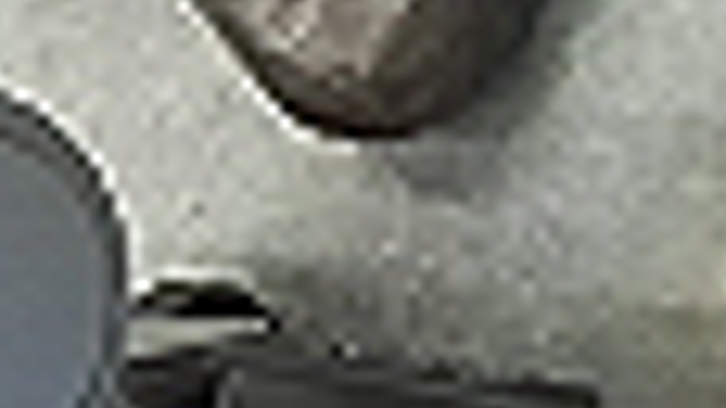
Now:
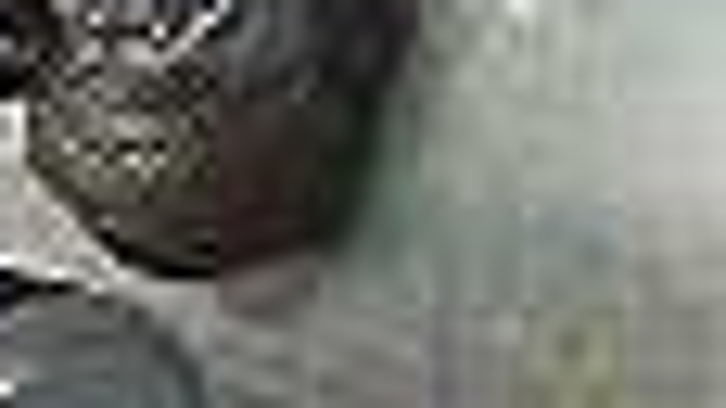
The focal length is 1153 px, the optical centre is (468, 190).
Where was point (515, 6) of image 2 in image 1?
out of view
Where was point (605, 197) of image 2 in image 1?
out of view
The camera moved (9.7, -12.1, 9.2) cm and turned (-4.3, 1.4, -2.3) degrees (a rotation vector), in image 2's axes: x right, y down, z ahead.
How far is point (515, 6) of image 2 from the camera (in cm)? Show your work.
Match in image 1: out of view, so can't triangulate
Depth ≈ 57.3 cm
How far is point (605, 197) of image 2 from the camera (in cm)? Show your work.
Match in image 1: out of view, so can't triangulate
Depth ≈ 55.0 cm
